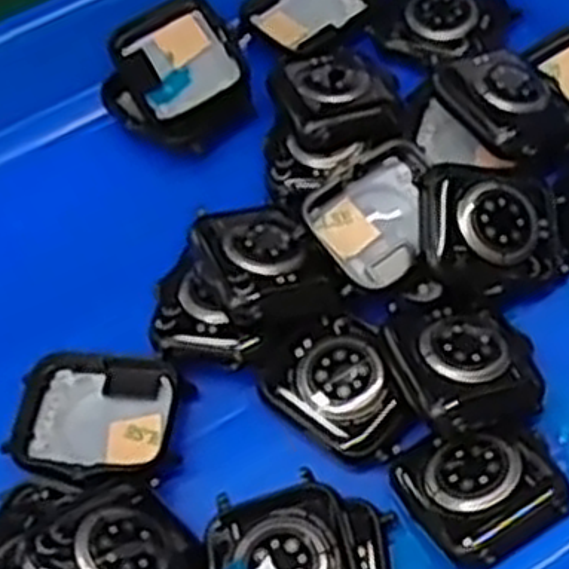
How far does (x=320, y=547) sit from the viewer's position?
0.257 metres

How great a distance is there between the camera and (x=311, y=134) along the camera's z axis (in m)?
0.325

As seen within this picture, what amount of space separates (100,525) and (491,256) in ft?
0.412

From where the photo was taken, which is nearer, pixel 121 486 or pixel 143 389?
pixel 121 486

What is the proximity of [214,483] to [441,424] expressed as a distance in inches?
2.74

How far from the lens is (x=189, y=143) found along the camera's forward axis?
344mm

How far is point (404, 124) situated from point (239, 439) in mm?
111

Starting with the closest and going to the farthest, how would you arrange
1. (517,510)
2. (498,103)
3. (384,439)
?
(517,510) → (384,439) → (498,103)

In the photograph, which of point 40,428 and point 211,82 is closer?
point 40,428

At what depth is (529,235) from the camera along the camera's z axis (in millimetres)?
300

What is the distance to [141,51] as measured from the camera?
0.360 metres

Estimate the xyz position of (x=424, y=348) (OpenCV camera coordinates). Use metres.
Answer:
(0.037, 0.017, 0.281)

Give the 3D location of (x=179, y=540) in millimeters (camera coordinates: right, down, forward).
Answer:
(-26, 64, 269)

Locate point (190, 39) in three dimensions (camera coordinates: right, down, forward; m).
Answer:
(-0.030, -0.081, 0.363)

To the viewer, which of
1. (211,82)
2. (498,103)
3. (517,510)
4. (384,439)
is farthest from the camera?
(211,82)

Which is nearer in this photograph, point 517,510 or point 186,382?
point 517,510

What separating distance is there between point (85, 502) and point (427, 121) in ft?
0.526

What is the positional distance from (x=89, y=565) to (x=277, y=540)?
0.044 m

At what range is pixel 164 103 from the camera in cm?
35.1

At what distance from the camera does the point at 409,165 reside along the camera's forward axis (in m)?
0.316

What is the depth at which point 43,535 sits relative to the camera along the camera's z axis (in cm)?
25.7

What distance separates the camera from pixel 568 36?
0.340m

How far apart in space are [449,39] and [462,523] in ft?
0.561
